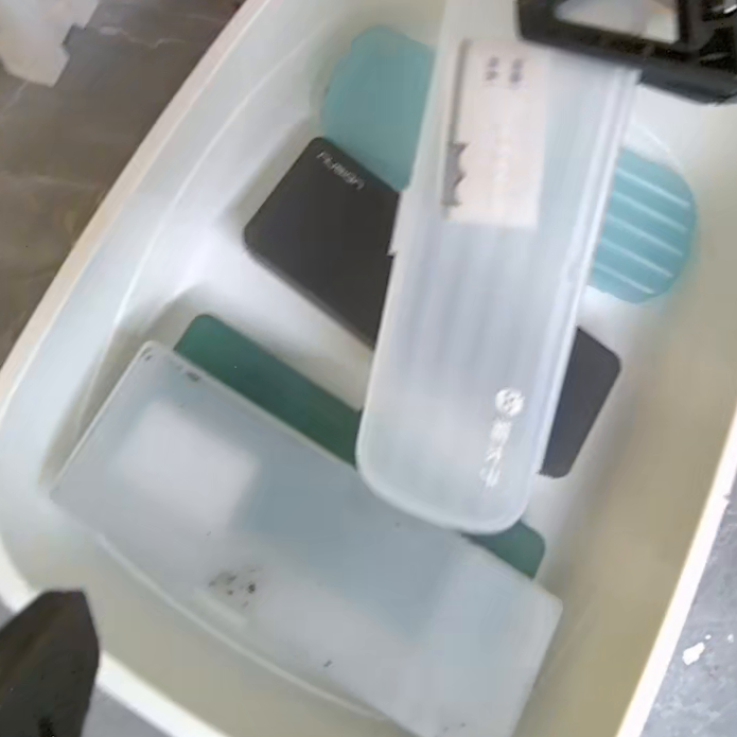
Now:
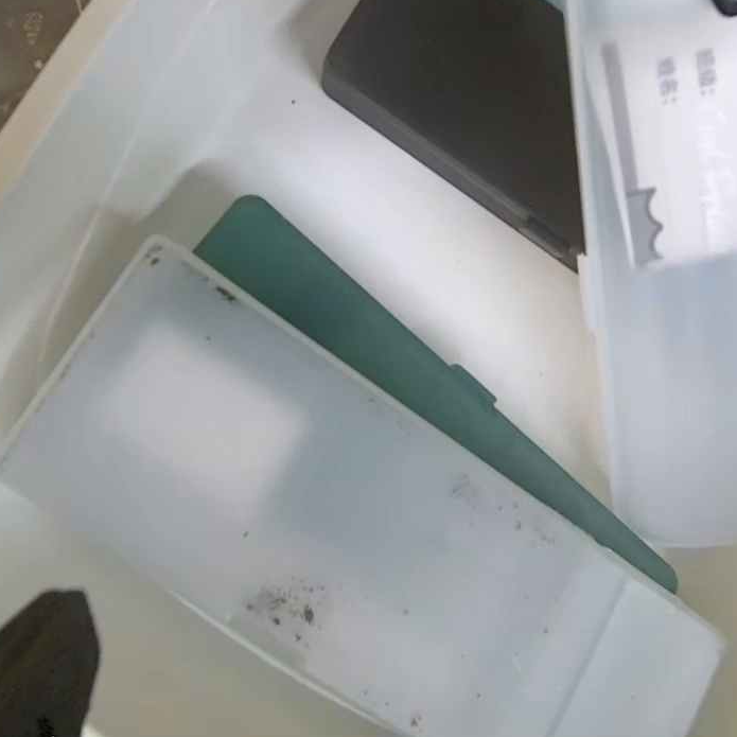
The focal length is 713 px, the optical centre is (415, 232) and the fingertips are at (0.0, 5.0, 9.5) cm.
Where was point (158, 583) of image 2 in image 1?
[153, 573]
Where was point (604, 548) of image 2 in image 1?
[466, 539]
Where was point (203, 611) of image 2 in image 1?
[176, 601]
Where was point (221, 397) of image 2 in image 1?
[197, 449]
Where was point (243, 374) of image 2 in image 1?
[212, 433]
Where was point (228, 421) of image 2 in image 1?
[203, 466]
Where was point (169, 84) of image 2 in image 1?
[157, 243]
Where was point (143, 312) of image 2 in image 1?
[142, 393]
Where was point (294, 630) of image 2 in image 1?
[242, 599]
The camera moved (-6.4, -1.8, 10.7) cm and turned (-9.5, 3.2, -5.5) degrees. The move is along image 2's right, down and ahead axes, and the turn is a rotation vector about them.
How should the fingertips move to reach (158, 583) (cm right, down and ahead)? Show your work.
Same point in image 1: (153, 573)
Lens distortion: small
With the camera's turn undone = (153, 573) rotated by (9.5, -3.2, 5.5) degrees = (99, 416)
Shift in y = 416 - 583 = -167 px
Pixels from centre = 416 - 232 = 184 px
Depth = (focal length * move down - pixels from centre * move ahead) / shift = (713 * (-1.8) - 184 * 10.7) / (-167) = (-1283.4 - 1968.8) / (-167) = -3252.2 / (-167) = 19.5 cm
Right of the camera ≈ -7.1 cm
Down from the camera ≈ 9.0 cm
From the fingertips = (right, down, depth) - fingertips = (-7.1, 9.0, 19.5) - (0.0, 5.0, 9.5) = (-7.1, 4.0, 10.0) cm
Between the fingers? no
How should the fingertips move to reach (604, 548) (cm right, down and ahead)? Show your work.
Same point in image 1: (466, 539)
Lens distortion: small
With the camera's turn undone = (466, 539) rotated by (9.5, -3.2, 5.5) degrees = (402, 408)
Shift in x = 402 - 604 = -202 px
Pixels from centre = 402 - 415 = -13 px
Depth = (focal length * move right - pixels from centre * move ahead) / shift = (713 * (-6.4) - (-13) * 10.7) / (-202) = (-4563.2 - (-139.1)) / (-202) = -4424.1 / (-202) = 21.9 cm
Right of the camera ≈ 5.8 cm
Down from the camera ≈ 9.1 cm
From the fingertips = (right, down, depth) - fingertips = (5.8, 9.1, 21.9) - (0.0, 5.0, 9.5) = (5.8, 4.1, 12.4) cm
Between the fingers? no
